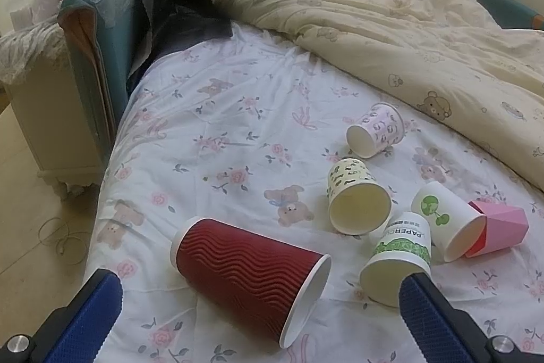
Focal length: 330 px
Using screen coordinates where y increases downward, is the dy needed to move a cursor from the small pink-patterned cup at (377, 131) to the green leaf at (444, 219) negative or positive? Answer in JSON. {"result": "positive"}
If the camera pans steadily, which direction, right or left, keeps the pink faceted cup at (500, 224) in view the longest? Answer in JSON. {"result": "right"}
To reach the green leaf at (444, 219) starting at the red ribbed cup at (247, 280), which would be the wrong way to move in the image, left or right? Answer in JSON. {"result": "left"}
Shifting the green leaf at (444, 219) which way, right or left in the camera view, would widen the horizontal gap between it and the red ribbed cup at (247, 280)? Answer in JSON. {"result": "right"}
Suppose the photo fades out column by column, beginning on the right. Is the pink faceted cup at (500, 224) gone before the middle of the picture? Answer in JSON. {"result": "yes"}
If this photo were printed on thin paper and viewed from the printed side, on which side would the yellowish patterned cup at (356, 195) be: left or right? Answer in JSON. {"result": "right"}
